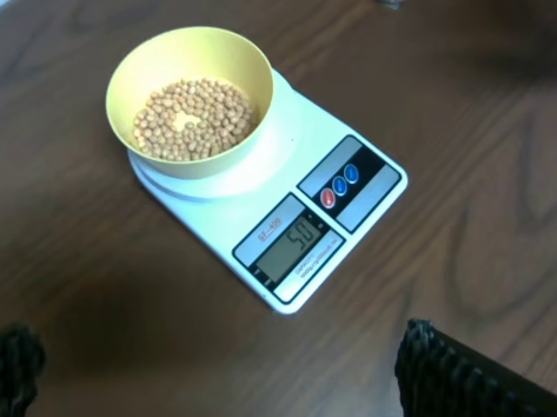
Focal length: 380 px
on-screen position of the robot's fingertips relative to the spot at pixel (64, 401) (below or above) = Above.
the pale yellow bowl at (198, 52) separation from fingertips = 11 inches.
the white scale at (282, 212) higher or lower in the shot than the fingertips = Higher.
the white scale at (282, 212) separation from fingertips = 8 inches.
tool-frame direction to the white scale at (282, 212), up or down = Down.
